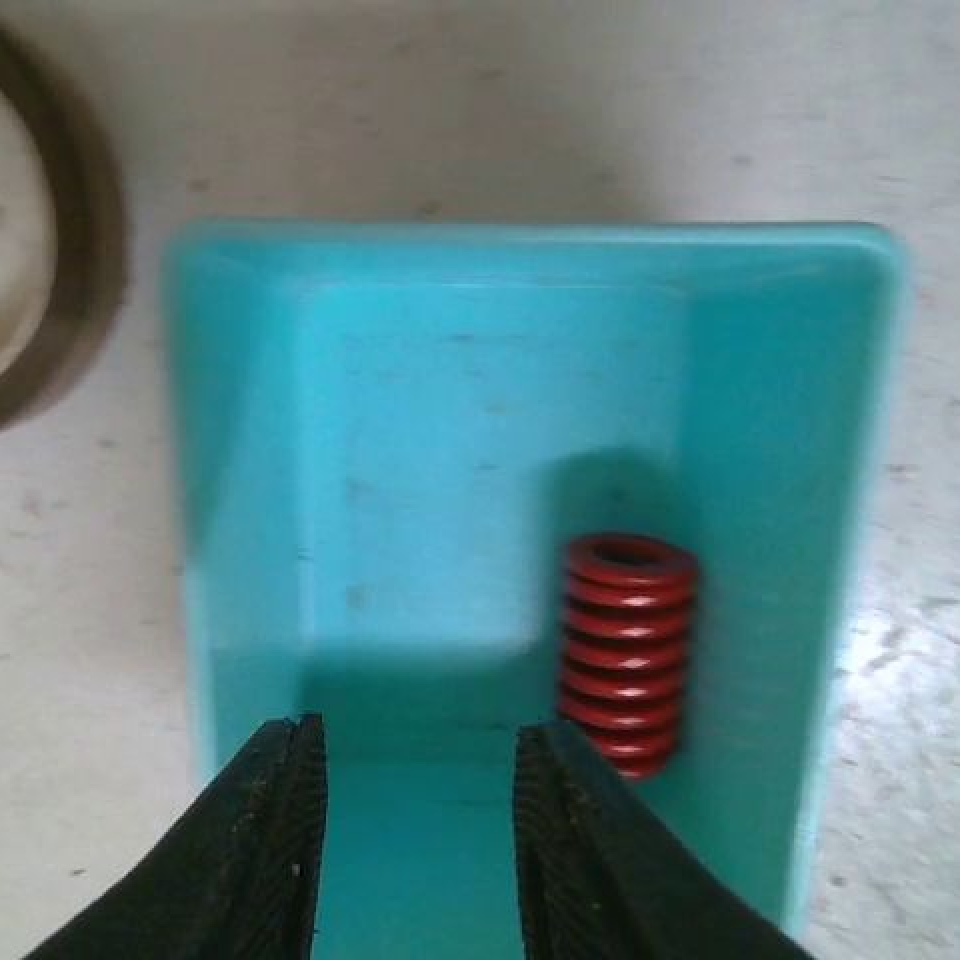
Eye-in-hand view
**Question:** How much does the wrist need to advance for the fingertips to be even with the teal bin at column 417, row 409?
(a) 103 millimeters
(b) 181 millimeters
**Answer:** (a) 103 millimeters

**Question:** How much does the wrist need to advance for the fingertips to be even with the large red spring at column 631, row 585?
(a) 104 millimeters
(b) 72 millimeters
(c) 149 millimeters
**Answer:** (b) 72 millimeters

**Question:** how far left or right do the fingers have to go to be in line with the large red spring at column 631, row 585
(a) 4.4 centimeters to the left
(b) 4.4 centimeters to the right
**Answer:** (b) 4.4 centimeters to the right

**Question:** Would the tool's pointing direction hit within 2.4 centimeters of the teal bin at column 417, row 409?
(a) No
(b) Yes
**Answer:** (b) Yes

